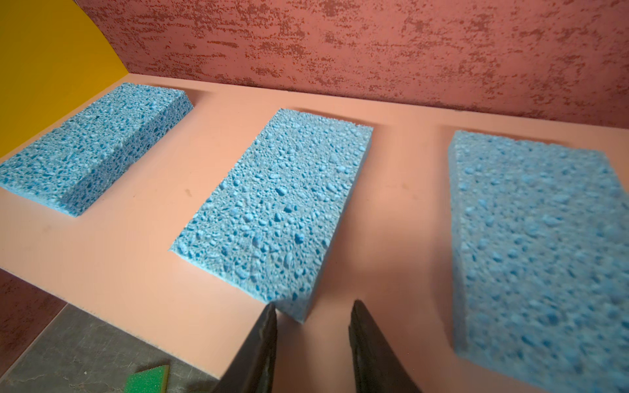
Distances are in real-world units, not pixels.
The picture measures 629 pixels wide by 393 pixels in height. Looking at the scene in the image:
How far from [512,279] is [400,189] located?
0.217ft

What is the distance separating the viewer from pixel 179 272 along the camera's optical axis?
11.9cm

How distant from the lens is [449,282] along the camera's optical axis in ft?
0.347

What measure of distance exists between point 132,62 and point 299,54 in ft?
1.454

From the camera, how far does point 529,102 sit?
28.6 centimetres

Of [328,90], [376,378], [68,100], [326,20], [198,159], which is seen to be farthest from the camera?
[328,90]

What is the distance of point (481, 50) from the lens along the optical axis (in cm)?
26.5

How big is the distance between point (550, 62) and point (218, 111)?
37.0 centimetres

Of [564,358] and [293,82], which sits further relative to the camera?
[293,82]

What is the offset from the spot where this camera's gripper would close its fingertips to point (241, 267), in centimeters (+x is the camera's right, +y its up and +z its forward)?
(-3.2, 1.9, 0.5)

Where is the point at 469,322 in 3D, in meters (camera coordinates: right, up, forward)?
(0.060, -0.046, 0.084)

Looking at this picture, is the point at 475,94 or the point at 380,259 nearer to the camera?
the point at 380,259

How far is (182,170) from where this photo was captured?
6.44 inches

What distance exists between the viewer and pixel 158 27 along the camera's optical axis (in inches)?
16.34

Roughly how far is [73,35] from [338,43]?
0.972 ft

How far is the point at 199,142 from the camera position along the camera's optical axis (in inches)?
7.13

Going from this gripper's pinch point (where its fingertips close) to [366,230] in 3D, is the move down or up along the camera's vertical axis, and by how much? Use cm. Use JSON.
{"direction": "up", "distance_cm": 3.1}

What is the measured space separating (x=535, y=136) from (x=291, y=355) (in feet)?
0.678

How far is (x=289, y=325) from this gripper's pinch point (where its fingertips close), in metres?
0.012

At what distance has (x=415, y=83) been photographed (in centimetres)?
31.8

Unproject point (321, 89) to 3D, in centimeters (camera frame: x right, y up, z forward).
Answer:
(1.9, 16.5, 38.1)

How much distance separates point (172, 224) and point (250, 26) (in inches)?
13.18

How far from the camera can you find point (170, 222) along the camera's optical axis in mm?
138

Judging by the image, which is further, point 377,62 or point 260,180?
point 377,62

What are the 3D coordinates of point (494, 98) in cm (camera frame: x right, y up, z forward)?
(24.9, 11.8, 29.7)

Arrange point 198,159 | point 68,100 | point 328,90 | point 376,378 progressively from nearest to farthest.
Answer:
point 376,378, point 198,159, point 68,100, point 328,90

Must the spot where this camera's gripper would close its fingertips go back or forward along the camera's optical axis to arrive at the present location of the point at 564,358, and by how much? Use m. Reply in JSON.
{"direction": "back", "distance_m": 0.020}
